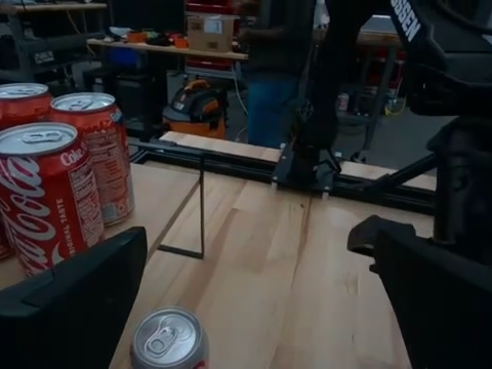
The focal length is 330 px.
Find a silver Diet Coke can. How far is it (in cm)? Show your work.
Position in the image: (171, 342)
Opposite edges: (133, 337), (206, 337)
Size in pixels = 206 - 133 = 73 px
Actual size ≈ 5.8 cm
Distance = focal length · actual size / size in pixels = 330 · 5.8 / 73 = 26.2 cm
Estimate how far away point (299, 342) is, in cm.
39.9
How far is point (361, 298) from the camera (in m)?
0.462
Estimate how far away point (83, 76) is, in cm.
304.7
